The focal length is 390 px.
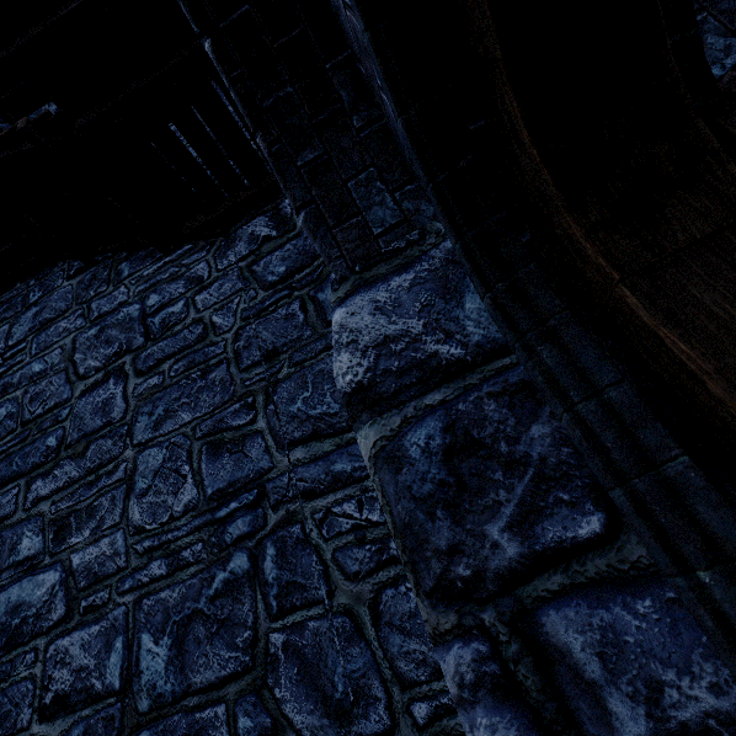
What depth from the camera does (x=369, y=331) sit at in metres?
1.65

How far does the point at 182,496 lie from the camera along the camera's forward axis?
354cm

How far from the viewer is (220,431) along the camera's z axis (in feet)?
12.1

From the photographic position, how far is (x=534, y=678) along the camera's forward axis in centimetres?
103

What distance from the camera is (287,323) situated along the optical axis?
157 inches

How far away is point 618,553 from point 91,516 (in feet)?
14.4

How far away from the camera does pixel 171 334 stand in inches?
176

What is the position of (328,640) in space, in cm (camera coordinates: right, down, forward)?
(-27, 185, 269)

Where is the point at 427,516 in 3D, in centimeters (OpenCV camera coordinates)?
(20, 48, 129)

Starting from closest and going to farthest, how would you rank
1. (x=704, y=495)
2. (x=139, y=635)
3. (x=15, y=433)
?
(x=704, y=495), (x=139, y=635), (x=15, y=433)

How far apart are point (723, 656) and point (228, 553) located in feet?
10.4

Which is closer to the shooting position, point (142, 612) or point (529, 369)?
point (529, 369)

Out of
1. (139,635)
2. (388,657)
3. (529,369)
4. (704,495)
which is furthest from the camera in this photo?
(139,635)

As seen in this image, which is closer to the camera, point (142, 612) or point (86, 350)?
point (142, 612)

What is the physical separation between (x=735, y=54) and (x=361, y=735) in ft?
12.9

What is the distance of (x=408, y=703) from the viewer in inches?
94.8

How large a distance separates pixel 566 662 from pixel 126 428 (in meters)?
4.33

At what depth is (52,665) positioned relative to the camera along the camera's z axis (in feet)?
10.8

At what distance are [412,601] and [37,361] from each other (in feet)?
17.9

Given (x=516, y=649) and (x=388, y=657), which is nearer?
(x=516, y=649)

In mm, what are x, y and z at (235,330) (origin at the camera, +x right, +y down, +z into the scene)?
(-1398, -403, 4171)

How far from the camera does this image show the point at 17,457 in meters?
4.48

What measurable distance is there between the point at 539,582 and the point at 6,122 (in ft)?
44.9
